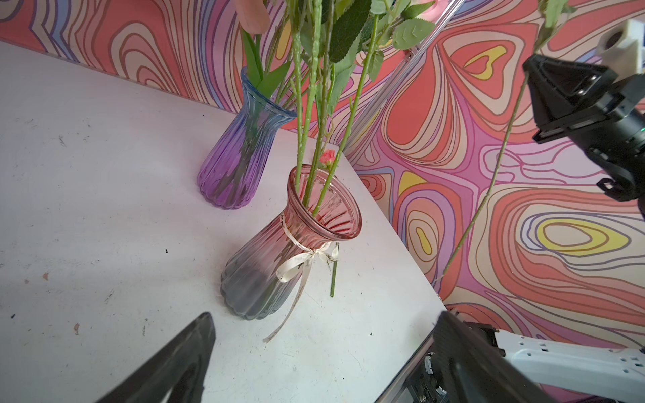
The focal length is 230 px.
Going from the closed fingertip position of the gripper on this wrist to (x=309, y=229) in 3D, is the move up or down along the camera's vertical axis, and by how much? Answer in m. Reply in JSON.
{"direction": "up", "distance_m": 0.022}

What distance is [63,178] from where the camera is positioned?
0.302 m

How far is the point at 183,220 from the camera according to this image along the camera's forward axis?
366 mm

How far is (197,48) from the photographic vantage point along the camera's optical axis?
53.9 cm

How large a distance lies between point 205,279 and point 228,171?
164 millimetres

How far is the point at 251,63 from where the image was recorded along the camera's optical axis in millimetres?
296

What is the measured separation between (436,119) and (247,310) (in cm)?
80.0

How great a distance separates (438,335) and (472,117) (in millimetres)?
811

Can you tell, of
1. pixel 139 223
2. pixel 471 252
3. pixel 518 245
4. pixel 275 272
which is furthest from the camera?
pixel 471 252

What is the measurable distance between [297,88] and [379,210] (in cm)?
69.5

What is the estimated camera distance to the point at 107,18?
1.430 feet

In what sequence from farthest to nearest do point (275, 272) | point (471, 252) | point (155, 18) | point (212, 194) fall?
1. point (471, 252)
2. point (155, 18)
3. point (212, 194)
4. point (275, 272)

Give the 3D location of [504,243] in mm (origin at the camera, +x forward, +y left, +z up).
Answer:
(653, -520, -124)

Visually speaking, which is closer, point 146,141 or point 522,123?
point 146,141

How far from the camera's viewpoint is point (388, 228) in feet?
2.624

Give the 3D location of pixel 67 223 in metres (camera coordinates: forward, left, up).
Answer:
(0.276, 0.314, -0.030)

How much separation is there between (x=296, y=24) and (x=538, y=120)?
339 millimetres

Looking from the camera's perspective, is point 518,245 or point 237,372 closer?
point 237,372

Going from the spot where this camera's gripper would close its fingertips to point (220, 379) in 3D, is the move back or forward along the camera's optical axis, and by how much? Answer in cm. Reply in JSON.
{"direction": "forward", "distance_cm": 17.7}

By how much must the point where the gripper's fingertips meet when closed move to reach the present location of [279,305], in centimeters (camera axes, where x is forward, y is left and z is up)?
(23.0, 6.4, -9.4)

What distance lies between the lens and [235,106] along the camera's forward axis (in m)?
0.686

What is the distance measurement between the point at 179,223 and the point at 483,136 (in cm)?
82.2

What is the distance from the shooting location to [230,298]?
31.1 centimetres

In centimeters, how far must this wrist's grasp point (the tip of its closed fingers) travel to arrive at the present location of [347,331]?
38.0

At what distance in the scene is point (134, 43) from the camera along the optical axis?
1.572 ft

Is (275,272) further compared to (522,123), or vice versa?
(522,123)

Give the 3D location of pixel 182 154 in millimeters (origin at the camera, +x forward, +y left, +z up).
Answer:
(448, 282, 79)
